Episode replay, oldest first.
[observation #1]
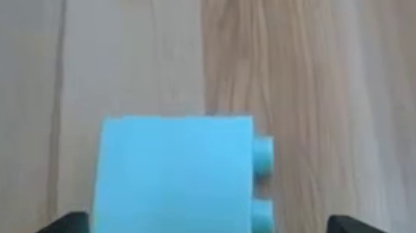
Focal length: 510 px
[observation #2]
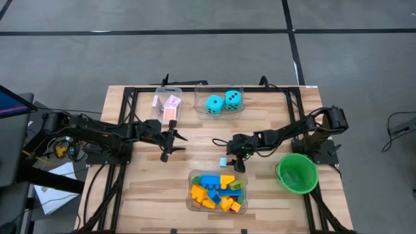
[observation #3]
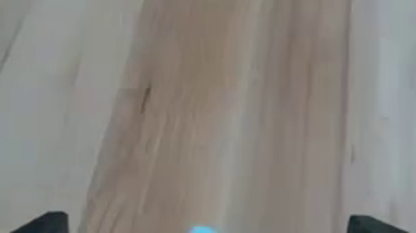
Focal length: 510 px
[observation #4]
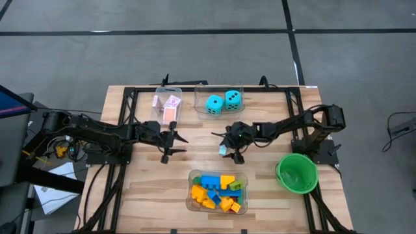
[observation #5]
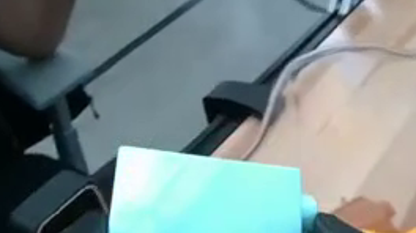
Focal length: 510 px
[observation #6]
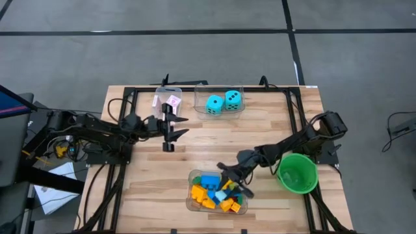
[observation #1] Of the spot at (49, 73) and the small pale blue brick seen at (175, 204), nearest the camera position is the small pale blue brick seen at (175, 204).
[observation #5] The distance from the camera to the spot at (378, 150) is 33 centimetres.
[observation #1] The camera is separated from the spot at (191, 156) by 13 centimetres.
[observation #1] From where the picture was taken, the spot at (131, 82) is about 15 centimetres away.
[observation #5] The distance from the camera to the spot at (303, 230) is 10 centimetres.
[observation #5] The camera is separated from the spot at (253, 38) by 218 centimetres.
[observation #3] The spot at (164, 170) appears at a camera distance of 17 centimetres.
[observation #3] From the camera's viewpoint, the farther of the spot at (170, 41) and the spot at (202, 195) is the spot at (170, 41).
